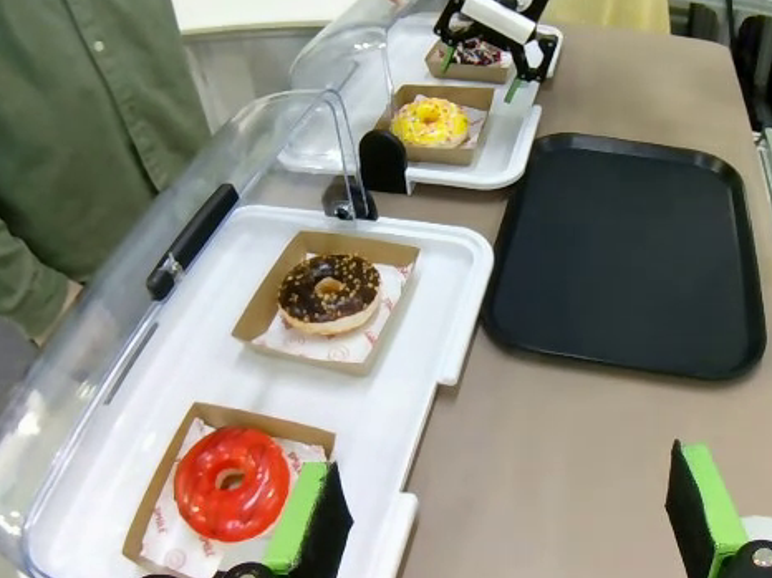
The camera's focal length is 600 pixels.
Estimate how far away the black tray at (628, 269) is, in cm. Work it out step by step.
Real size ~ 26.7 cm
Opposite edges: (501, 233), (758, 275)
Apparent size = sqrt((758 - 501)**2 + (275 - 233)**2) = 260 px
Distance from the camera = focal length * real size / apparent size = 600 * 26.7 / 260 = 61.6 cm
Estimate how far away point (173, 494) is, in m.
0.41
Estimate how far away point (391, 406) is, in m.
0.48
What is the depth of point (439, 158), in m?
0.69
